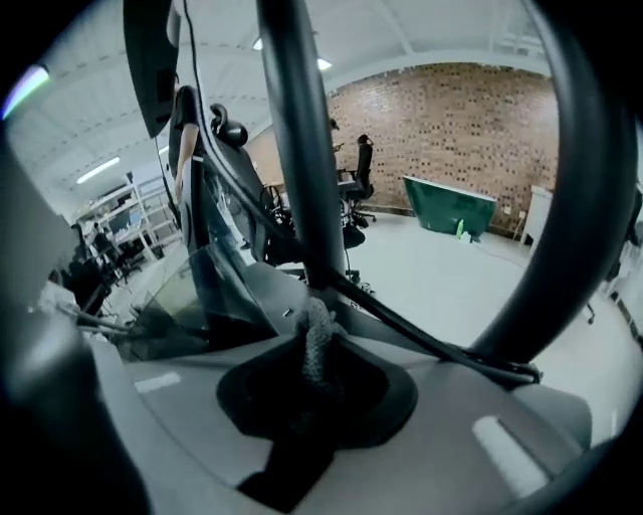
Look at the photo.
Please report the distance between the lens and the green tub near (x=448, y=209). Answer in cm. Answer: I'd say 154.1 cm.
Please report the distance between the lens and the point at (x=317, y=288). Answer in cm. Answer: I'd say 17.4 cm.
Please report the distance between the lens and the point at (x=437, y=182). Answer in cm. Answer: I'd say 184.3 cm.
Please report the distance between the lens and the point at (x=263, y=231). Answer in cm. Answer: I'd say 60.2 cm.
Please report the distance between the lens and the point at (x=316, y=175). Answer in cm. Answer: I'd say 11.7 cm.
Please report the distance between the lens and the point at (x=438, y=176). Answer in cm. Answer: I'd say 179.5 cm.
